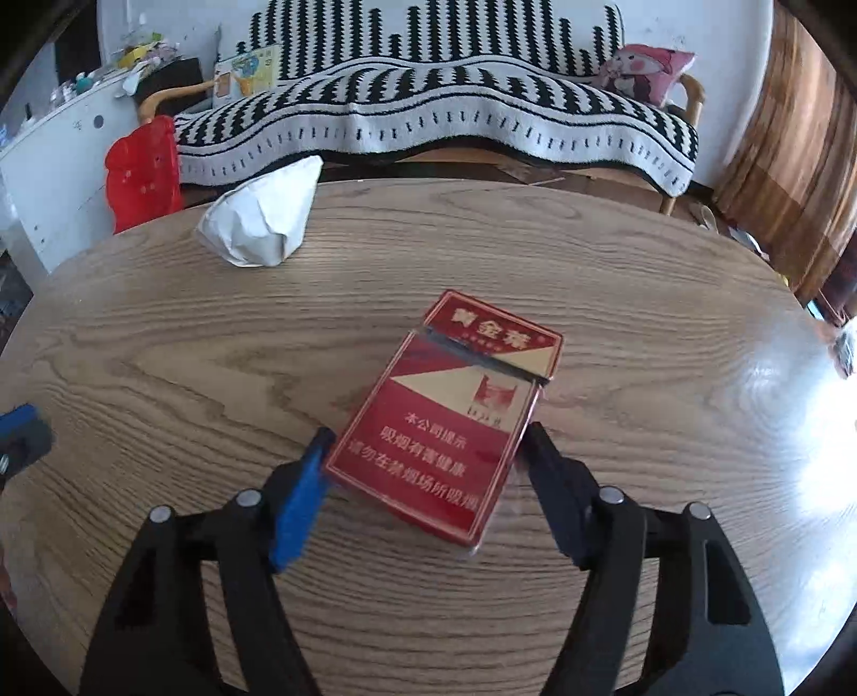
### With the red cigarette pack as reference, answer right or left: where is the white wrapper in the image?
left

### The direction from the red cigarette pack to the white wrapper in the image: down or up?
up

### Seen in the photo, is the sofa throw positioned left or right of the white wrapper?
right

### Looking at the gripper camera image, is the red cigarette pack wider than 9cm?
no

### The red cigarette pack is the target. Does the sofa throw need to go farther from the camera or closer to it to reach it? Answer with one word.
closer

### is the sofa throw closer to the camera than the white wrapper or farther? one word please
farther

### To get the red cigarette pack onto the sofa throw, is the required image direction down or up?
up

